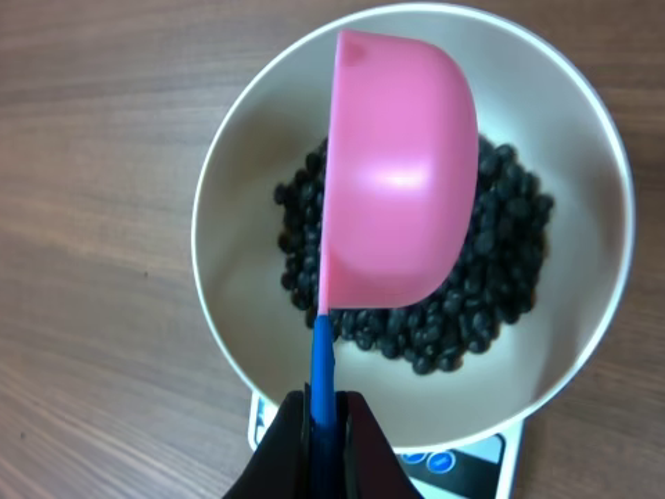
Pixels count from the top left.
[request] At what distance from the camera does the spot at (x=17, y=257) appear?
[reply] 16.1 in
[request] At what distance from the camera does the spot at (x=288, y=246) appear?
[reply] 9.4 in
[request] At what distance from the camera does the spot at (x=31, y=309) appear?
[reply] 15.6 in
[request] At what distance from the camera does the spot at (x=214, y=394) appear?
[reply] 12.3 in
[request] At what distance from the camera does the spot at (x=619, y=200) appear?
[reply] 5.5 in
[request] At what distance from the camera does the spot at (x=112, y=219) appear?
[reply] 14.3 in
